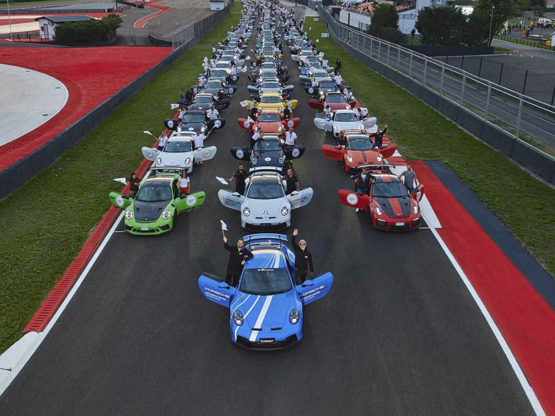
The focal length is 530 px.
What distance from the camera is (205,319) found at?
12.0 metres

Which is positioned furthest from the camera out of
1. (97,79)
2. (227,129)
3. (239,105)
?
(97,79)

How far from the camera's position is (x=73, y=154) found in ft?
80.8

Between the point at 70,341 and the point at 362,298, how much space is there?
21.9ft

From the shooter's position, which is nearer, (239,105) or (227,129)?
(227,129)

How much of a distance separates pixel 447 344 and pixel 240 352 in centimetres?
429

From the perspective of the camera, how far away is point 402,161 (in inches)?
937

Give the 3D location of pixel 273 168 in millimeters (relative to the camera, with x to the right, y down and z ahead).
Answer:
(-147, -1355, 18110)

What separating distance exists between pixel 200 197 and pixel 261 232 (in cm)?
264

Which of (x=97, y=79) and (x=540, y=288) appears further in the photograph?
(x=97, y=79)

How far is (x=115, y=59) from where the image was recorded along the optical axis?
180 ft

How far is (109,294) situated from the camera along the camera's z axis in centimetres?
1304

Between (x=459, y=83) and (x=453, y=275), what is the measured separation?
2456 centimetres

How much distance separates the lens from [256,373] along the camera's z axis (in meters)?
10.2

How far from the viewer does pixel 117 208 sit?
60.5ft

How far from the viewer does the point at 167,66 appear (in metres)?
50.3

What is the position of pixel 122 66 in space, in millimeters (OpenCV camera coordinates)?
(-14870, -13556, 50572)

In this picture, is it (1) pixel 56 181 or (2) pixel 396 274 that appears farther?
(1) pixel 56 181

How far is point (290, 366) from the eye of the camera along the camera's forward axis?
10.4 metres

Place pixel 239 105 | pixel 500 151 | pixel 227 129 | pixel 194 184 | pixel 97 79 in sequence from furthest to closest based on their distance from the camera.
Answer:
pixel 97 79 → pixel 239 105 → pixel 227 129 → pixel 500 151 → pixel 194 184

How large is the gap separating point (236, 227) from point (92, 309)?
18.9ft

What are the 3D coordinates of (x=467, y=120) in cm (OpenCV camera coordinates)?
(1031, -478, 2904)

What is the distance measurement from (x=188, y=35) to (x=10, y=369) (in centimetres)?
6212
